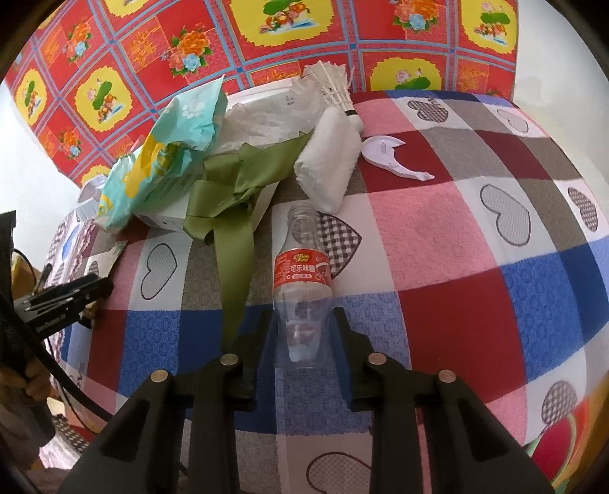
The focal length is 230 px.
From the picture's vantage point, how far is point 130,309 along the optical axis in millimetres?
165

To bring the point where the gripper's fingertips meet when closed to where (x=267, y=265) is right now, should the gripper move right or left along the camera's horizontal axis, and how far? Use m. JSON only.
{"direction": "left", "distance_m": 0.026}

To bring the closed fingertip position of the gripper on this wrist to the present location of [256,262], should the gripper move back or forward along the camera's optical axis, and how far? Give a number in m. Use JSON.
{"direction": "forward", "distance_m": 0.028}

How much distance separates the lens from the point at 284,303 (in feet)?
0.36

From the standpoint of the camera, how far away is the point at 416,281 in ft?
0.41

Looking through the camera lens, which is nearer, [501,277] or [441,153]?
[501,277]

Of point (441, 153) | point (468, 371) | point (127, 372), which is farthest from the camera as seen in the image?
point (441, 153)

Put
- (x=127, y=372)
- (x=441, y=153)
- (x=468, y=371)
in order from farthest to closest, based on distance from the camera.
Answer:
(x=441, y=153) > (x=127, y=372) > (x=468, y=371)

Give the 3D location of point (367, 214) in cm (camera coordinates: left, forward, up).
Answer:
(-4.3, 15.7, 2.8)

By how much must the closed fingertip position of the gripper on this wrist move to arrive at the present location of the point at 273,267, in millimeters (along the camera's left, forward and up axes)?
(22, 22, 28)

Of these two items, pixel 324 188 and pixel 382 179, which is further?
pixel 382 179

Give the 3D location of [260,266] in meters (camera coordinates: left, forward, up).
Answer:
(0.030, 0.154, -0.008)

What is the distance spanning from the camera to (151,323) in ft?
0.50

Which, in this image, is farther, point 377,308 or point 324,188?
point 324,188

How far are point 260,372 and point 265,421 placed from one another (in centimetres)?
5.9

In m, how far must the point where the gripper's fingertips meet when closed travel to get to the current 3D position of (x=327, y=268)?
0.03

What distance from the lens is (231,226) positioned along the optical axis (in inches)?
5.55

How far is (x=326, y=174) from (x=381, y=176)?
0.182ft

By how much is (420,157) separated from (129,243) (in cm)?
30.8

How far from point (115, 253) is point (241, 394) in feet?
0.84

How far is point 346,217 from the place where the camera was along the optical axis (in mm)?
160

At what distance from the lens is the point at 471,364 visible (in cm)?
9.3

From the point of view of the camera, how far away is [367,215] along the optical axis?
0.16 metres

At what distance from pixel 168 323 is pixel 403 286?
6.45 inches

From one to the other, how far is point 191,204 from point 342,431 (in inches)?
6.41

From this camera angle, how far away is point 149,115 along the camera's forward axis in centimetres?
25.0

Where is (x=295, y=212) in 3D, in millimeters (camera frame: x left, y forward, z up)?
(7, 156, 29)
